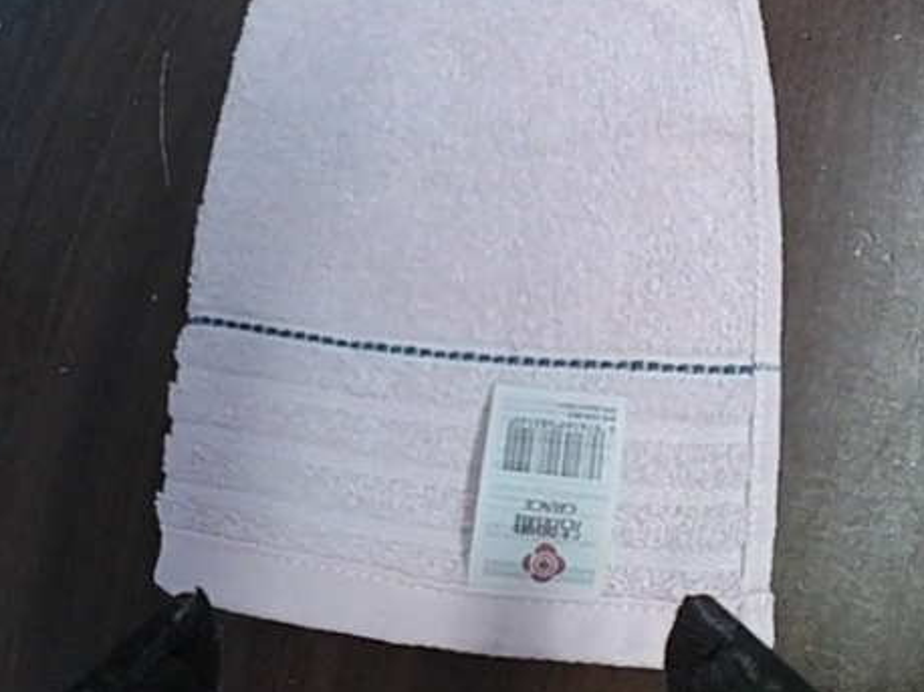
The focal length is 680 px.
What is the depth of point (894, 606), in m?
0.129
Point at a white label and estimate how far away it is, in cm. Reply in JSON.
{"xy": [553, 446], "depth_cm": 15.6}
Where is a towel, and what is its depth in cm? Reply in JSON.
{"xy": [491, 176], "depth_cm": 17.4}
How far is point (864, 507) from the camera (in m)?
0.137
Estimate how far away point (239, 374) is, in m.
0.184
